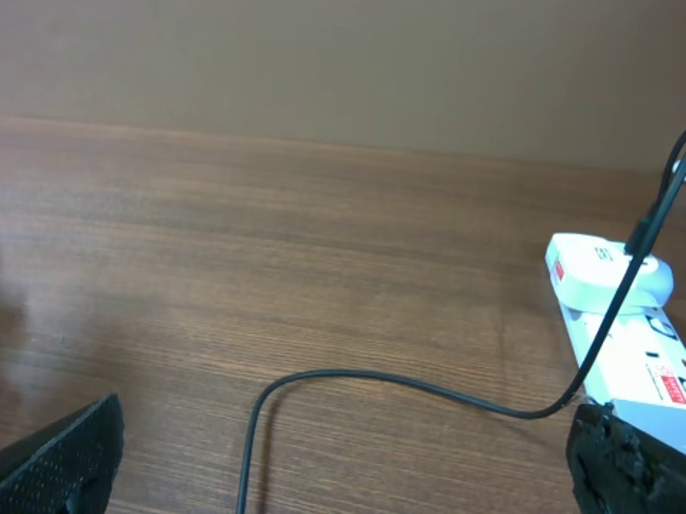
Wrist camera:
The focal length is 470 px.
Find the distance between point column 339, row 136 and the camera.
A: 59 cm
B: 95 cm
A: 59 cm
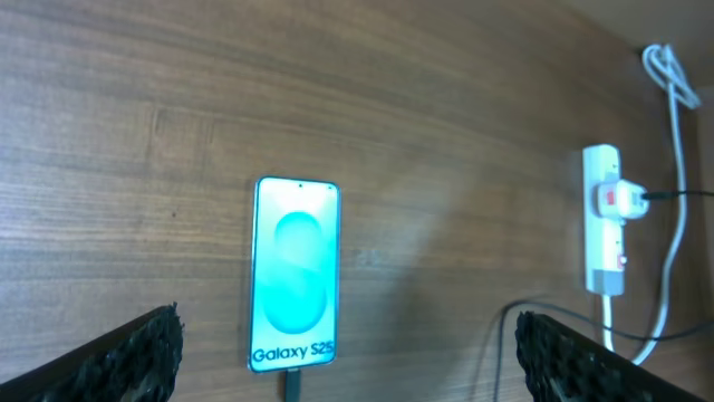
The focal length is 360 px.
Find the distance between point column 377, row 109 and the camera.
A: 17 cm
B: 35 cm
C: 69 cm
B: 35 cm
